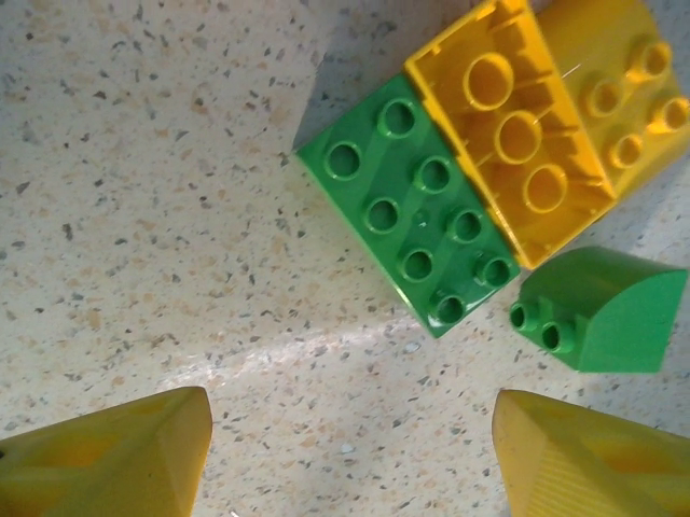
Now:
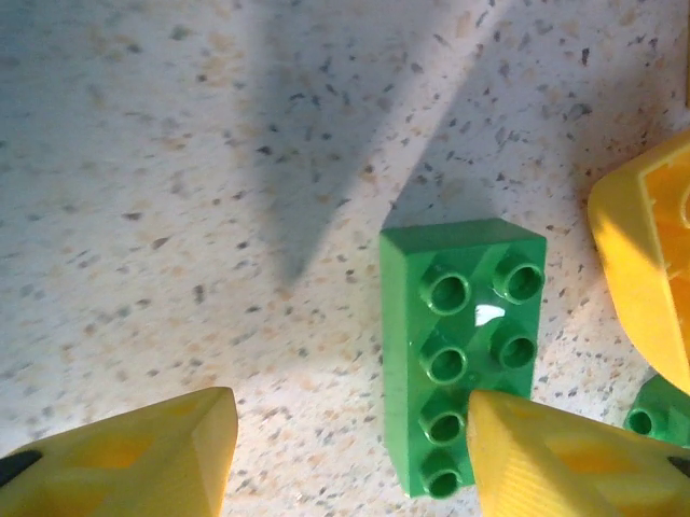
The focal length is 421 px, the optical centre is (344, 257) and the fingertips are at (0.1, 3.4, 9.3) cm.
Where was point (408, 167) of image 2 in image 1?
[234, 96]
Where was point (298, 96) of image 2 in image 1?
[120, 43]
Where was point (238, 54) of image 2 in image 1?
[58, 11]
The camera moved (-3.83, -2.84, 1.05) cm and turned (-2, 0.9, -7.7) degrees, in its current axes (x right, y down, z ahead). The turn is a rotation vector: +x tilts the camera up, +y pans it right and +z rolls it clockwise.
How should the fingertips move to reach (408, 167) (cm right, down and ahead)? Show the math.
Match in image 1: (234, 96)
Lens distortion: small
Without the rotation = (234, 96) rotated by (2, -0.9, 7.7) degrees = (249, 64)
Parallax in x = 249 − 408 = -159 px
Pixels from centre = 249 − 344 = -95 px
Depth = (focal length × move right − pixels from centre × move ahead) ÷ parallax = (421 × (-3.83) − (-95) × 1.05) ÷ (-159) = (-1612.43 − (-99.75)) ÷ (-159) = -1512.68 ÷ (-159) = 9.5 cm
Right of the camera = (x − centre x) × depth ÷ focal length = (408 − 344) × 9.5 ÷ 421 = 1.4 cm
Down from the camera = (y − centre y) × depth ÷ focal length = (167 − 257) × 9.5 ÷ 421 = -2.0 cm
Offset = (right, down, depth) − fingertips = (1.4, -2.0, 9.5) − (0.1, 3.4, 9.3) = (1.3, -5.4, 0.2) cm
Between the fingers? no
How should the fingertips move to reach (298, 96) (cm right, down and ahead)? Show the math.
Match in image 1: (120, 43)
Lens distortion: small
Without the rotation = (120, 43) rotated by (2, -0.9, 7.7) degrees = (140, -7)
Parallax in x = 140 − 298 = -158 px
Pixels from centre = 140 − 344 = -204 px
Depth = (focal length × move right − pixels from centre × move ahead) ÷ parallax = (421 × (-3.83) − (-204) × 1.05) ÷ (-158) = (-1612.43 − (-214.2)) ÷ (-158) = -1398.23 ÷ (-158) = 8.8 cm
Right of the camera = (x − centre x) × depth ÷ focal length = (298 − 344) × 8.8 ÷ 421 = -1.0 cm
Down from the camera = (y − centre y) × depth ÷ focal length = (96 − 257) × 8.8 ÷ 421 = -3.4 cm
Offset = (right, down, depth) − fingertips = (-1.0, -3.4, 8.8) − (0.1, 3.4, 9.3) = (-1.1, -6.8, -0.5) cm
Between the fingers? no
